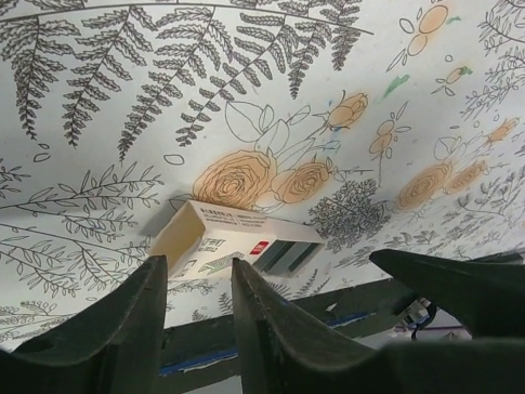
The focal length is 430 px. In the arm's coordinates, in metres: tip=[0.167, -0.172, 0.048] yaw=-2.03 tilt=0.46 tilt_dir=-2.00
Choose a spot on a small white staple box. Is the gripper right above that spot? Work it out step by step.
Small white staple box: pixel (205, 235)
Where the gripper would land: (161, 202)
Offset right in the picture ~ 0.008 m
Offset up in the picture ~ 0.000 m
Picture right, in the arm's axes = (cos(yaw), sin(yaw)) = (cos(-2.03), sin(-2.03)) = (-0.443, -0.896)
Picture up, in the arm's axes = (-sin(yaw), cos(yaw)) = (0.896, -0.443)
Move = offset right * picture right + offset up * picture up = 0.008 * (-0.443, -0.896) + 0.000 * (0.896, -0.443) = (-0.004, -0.007) m
Target = tip + move = (0.167, -0.172) + (-0.004, -0.007) = (0.163, -0.179) m
Distance to move = sqrt((-0.004)**2 + (-0.007)**2) = 0.008 m
Lined up (within 0.02 m)? 0.008 < 0.02, so yes
